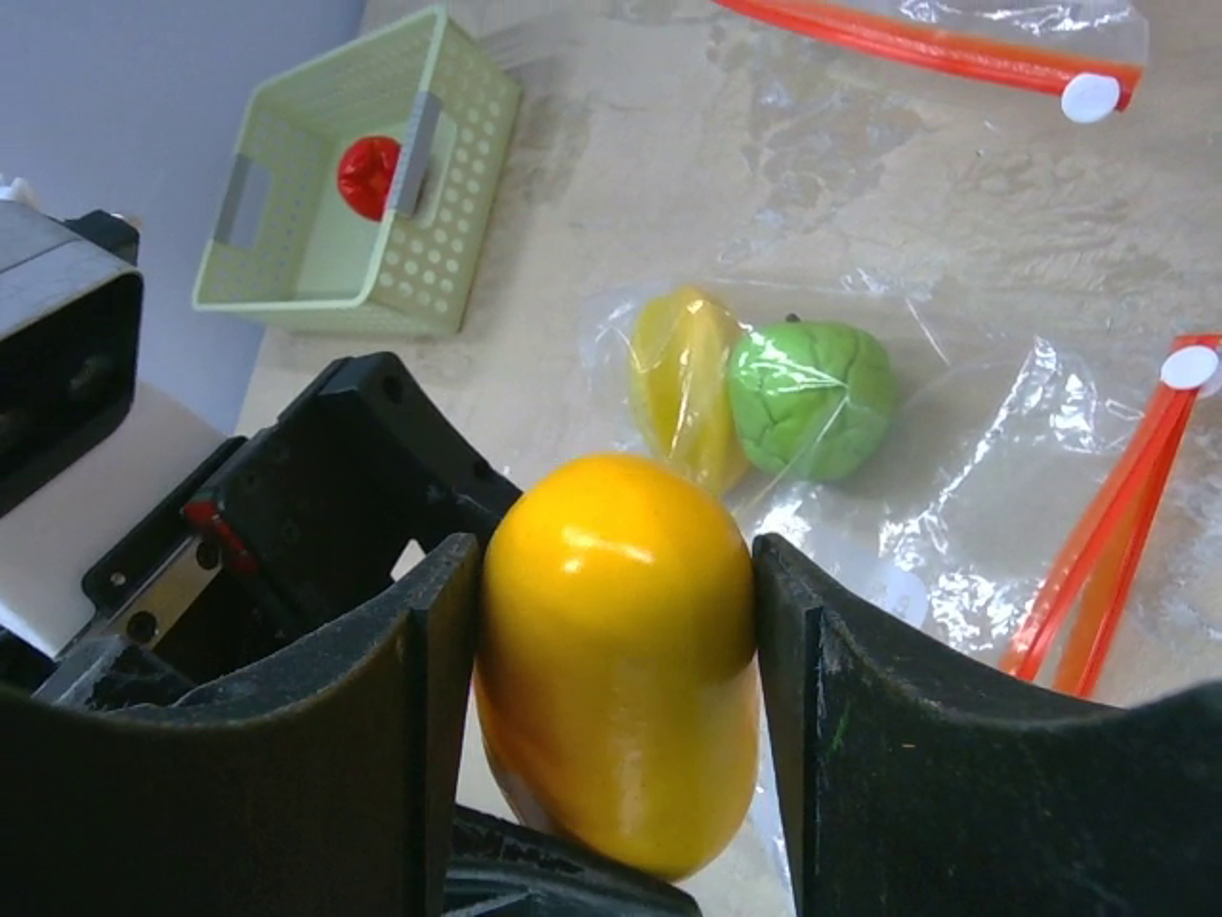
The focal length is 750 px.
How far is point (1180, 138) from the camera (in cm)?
27.7
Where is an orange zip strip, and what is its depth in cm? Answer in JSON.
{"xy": [951, 52], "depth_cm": 25.6}
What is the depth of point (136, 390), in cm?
15.8
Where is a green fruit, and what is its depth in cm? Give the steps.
Location: (812, 383)
Edge pixels: (732, 401), (896, 401)
Size in pixels = 896 - 732 = 164 px
Physical size ≈ 6.3 cm
Depth = focal length * physical size / size in pixels = 750 * 6.3 / 164 = 28.8 cm
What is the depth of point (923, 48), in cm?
26.2
